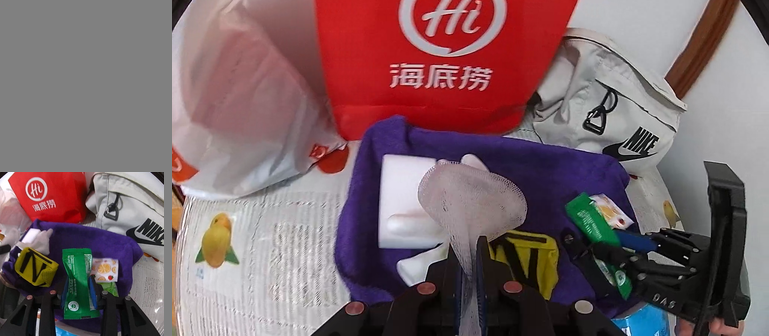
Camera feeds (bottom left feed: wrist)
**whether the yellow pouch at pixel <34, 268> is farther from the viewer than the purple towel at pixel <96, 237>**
No.

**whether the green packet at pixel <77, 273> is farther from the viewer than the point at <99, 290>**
Yes.

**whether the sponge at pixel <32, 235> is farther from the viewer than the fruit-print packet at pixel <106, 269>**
Yes.

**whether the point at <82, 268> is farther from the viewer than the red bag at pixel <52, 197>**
No.

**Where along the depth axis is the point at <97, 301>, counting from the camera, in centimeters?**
6.7

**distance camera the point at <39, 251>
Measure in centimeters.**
16.0

